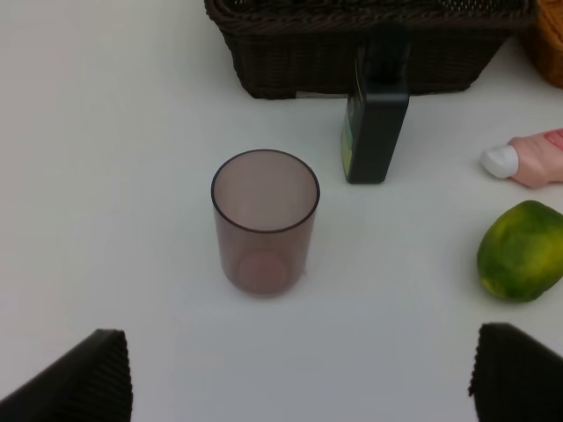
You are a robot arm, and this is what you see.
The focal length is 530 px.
Prompt: From where this photo was taken, how far away is the point at (404, 163)? Give it in centimetres.
Response: 53.1 centimetres

Prompt: Please tell me the depth of the translucent purple-brown cup at (265, 221) as seen from the camera. Give it in centimetres.
Response: 41.3 centimetres

Prompt: What's the z-distance of the point at (488, 125) from the camera? Give it in centimetres.
Response: 57.2 centimetres

Prompt: Tell me the distance from the camera to the point at (32, 40). Give it in centimetres.
Response: 63.5 centimetres

Prompt: Quick one: depth of the point at (172, 148)? Give it in centimetres.
Response: 53.1 centimetres

Prompt: Based on this photo, what's the distance between the translucent purple-brown cup at (265, 221) and the point at (404, 163)? Give it in centimetres.
Response: 18.7 centimetres

Prompt: depth from camera for the point at (379, 87)
Give it in centimetres.
Response: 42.1 centimetres

Prompt: I'm wondering how far the point at (454, 112) is from the point at (398, 112). Give it in centimetres.
Response: 18.4 centimetres

